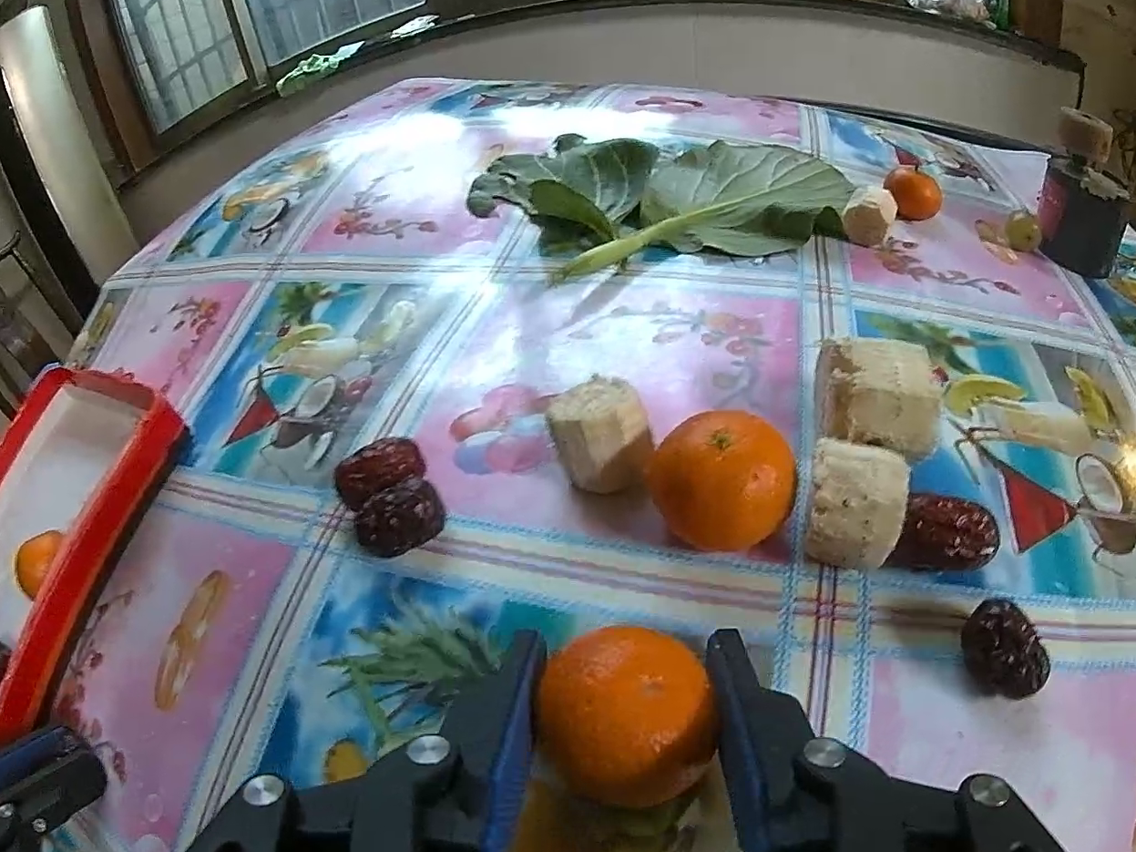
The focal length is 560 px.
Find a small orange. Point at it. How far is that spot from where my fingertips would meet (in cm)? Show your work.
Where the fingertips would meet: at (627, 661), depth ≈ 12.9 cm
Small orange: at (721, 476), depth ≈ 12.2 cm
Forward = object depth − fingertip depth = 12.2 − 12.9 = -0.7 cm
Right of the fingertips ≈ 2.1 cm
Down from the fingertips ≈ -4.3 cm
Distance = √(forward² + right² + down²) = √((-0.7)² + 2.1² + (-4.3)²) = 4.8 cm
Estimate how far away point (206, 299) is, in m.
0.249
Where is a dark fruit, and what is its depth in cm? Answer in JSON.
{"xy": [1005, 656], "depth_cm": 10.1}
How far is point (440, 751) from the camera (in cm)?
7.4
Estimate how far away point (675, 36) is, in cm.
78.1
